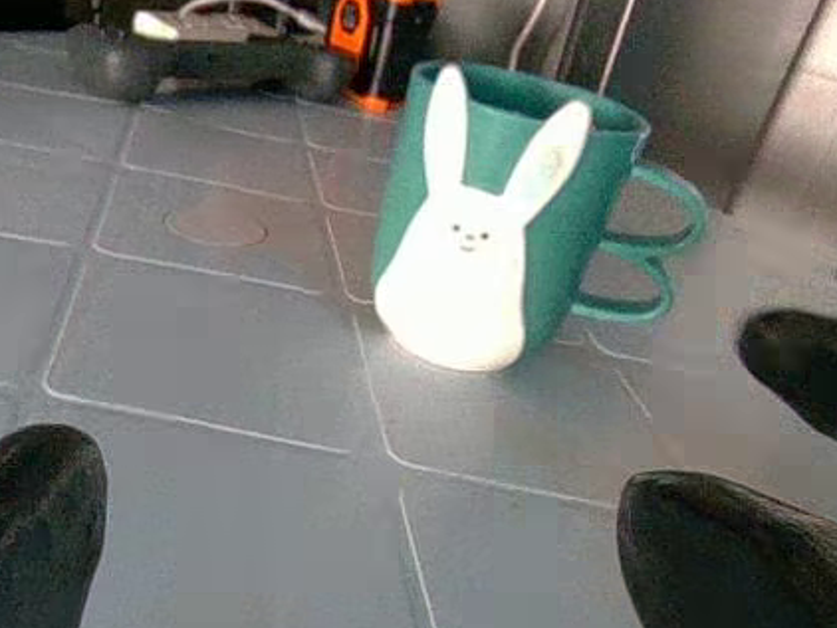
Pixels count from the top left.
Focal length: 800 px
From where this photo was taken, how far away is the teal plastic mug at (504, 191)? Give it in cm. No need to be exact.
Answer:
26
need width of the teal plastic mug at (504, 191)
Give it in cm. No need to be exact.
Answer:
10
